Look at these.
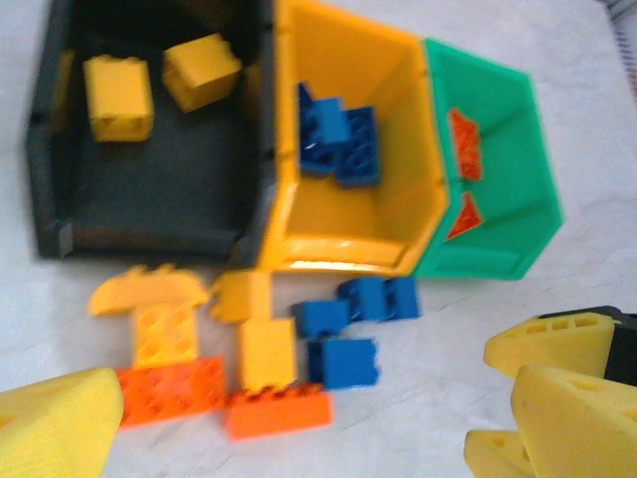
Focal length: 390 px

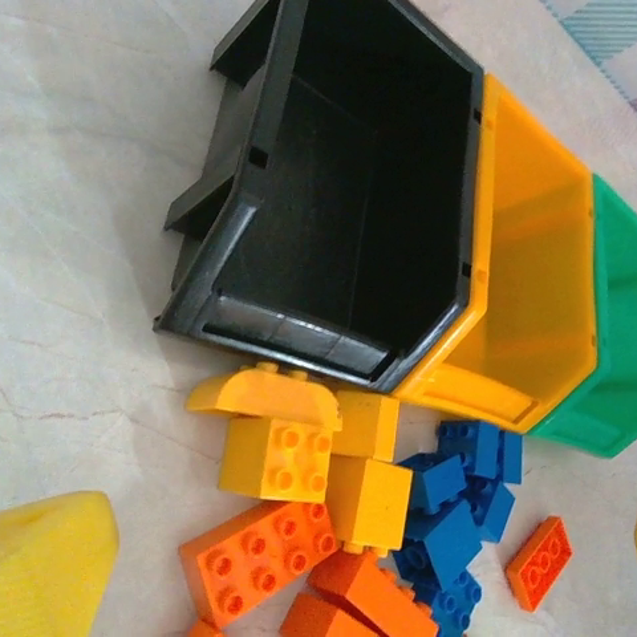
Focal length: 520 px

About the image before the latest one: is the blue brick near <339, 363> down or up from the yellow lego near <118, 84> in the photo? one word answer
down

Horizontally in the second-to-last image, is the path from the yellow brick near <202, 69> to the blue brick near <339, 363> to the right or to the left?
right

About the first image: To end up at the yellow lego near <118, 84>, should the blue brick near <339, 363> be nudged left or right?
left

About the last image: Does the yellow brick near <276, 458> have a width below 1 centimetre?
nope

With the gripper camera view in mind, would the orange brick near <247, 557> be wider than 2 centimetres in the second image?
yep

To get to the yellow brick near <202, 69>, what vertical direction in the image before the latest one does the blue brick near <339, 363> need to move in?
up

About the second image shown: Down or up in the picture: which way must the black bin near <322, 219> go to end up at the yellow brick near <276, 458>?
down

